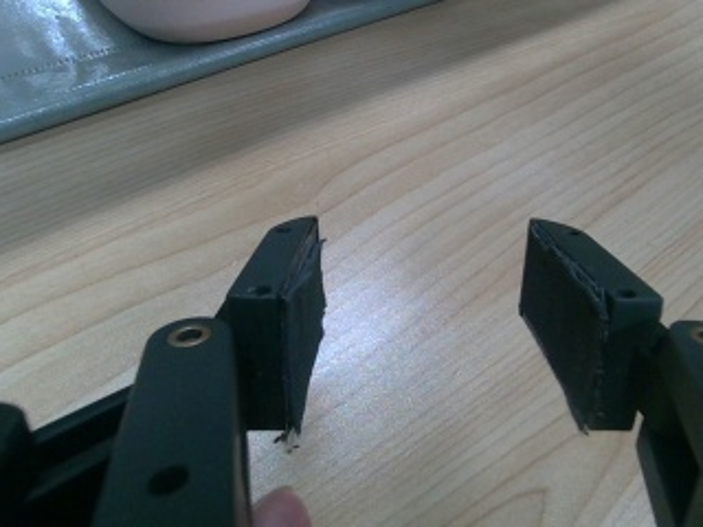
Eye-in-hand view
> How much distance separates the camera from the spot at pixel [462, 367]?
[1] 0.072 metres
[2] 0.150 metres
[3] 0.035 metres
[2]
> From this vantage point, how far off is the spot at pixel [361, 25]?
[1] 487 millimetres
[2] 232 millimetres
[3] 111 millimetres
[2]
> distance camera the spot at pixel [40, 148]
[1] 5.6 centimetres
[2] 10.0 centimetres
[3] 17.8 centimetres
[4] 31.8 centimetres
[3]
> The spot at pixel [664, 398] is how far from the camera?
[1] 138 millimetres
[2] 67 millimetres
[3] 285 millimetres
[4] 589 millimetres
[2]
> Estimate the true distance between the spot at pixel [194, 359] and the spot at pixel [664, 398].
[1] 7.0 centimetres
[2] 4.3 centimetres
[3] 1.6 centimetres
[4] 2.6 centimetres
[1]
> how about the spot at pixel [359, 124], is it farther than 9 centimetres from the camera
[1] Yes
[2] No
[1]
